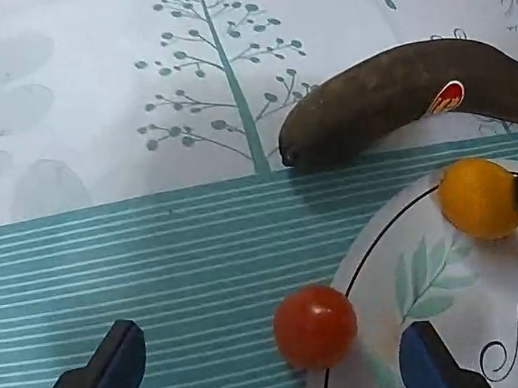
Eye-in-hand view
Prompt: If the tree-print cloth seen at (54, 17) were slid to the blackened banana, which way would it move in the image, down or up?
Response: down

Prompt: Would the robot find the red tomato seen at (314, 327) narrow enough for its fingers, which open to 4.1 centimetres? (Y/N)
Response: Y.

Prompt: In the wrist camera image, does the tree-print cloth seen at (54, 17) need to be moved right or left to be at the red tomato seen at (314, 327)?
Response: right

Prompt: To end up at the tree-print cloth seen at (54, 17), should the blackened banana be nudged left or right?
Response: left

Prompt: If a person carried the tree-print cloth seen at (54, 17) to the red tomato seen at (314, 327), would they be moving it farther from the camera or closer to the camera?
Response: closer

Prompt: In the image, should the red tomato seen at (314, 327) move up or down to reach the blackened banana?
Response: up

